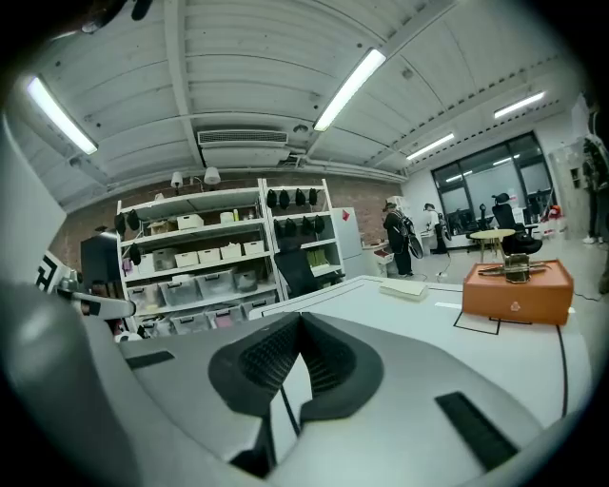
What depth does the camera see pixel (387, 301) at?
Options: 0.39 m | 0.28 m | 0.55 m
0.39 m
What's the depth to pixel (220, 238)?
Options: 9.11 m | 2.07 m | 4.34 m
2.07 m
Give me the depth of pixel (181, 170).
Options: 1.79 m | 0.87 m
1.79 m
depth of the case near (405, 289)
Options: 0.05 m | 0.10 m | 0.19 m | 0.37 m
0.37 m
